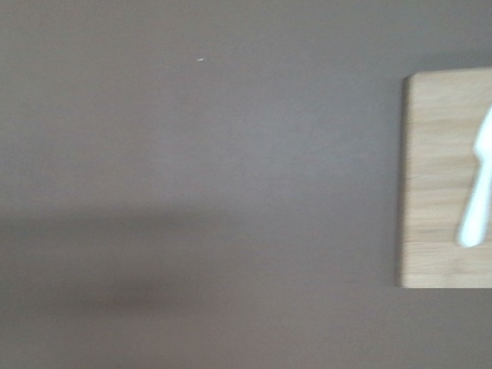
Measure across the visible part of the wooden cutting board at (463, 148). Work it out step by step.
True size: about 23.8 cm
Opposite edges: (463, 70), (463, 287)
Size in pixels = 287 - 70 = 217 px
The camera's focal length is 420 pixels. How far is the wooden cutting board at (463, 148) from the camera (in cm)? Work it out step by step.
Distance = focal length * true size / size in pixels = 420 * 23.8 / 217 = 46.1 cm
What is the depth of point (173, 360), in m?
0.534
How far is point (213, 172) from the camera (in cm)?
49.5
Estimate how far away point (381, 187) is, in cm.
47.7
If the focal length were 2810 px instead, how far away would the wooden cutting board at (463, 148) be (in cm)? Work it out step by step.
Distance = focal length * true size / size in pixels = 2810 * 23.8 / 217 = 308.2 cm
